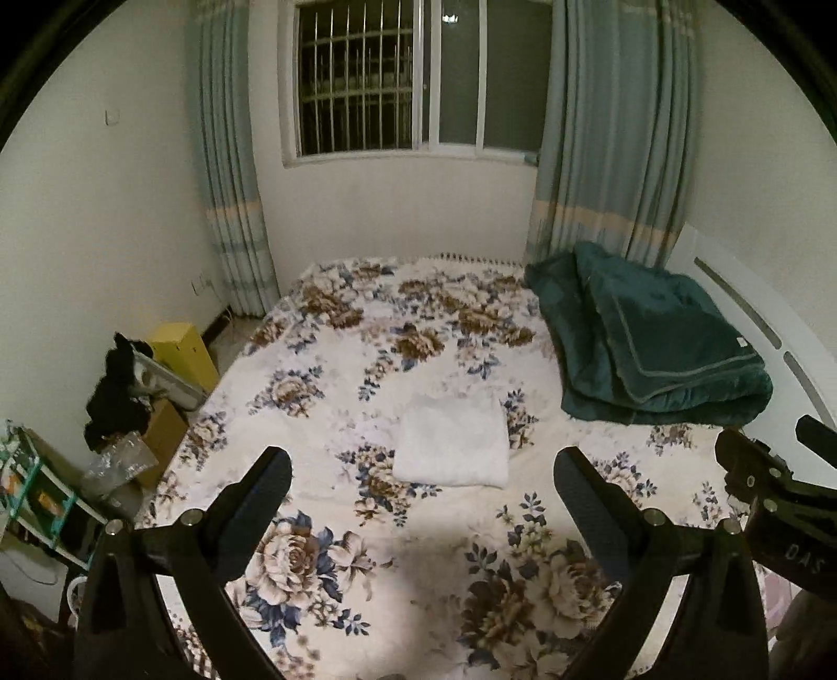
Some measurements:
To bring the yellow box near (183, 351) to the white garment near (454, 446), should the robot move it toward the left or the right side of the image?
Right
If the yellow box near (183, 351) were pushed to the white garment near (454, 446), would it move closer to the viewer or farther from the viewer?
Closer
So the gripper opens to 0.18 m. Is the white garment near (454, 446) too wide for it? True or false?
True
